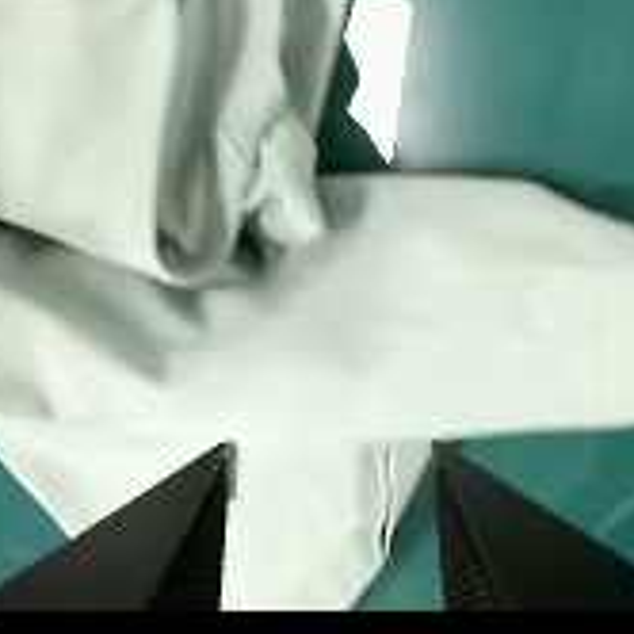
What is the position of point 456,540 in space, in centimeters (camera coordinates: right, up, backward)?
(2.5, -4.1, -15.9)

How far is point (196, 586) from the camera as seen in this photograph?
140 mm

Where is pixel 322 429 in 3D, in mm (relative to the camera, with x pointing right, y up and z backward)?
(2, -44, -341)

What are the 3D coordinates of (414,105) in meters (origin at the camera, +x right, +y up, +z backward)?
(0.036, 0.078, -0.324)

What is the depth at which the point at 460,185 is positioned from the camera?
320mm

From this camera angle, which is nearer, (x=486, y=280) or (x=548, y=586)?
(x=548, y=586)

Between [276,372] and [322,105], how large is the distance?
0.338ft

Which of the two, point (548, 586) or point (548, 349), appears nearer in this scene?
point (548, 586)

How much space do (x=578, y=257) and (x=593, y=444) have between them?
0.080m

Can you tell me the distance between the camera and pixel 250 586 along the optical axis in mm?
406

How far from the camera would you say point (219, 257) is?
0.314 meters

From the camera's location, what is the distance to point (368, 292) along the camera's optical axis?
12.84 inches

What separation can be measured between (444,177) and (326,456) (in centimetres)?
12.6

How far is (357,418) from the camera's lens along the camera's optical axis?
33.6 cm

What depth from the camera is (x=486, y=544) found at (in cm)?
14.3

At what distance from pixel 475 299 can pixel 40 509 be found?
0.882 ft

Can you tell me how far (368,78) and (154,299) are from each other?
4.54 inches

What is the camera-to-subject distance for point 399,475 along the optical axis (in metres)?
0.360

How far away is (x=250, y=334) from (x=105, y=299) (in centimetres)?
5.8

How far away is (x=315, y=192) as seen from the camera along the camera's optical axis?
0.329 meters

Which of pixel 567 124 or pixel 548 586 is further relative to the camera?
pixel 567 124
